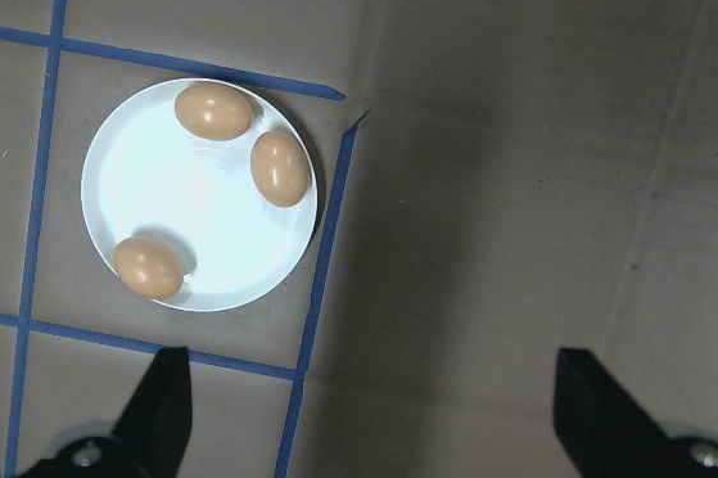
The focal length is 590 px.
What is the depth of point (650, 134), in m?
0.45
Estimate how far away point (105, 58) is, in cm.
46.1
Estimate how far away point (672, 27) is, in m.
0.44
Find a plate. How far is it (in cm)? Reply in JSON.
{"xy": [162, 183], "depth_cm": 46.9}
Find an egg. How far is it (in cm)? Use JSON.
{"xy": [211, 108], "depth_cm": 42.6}
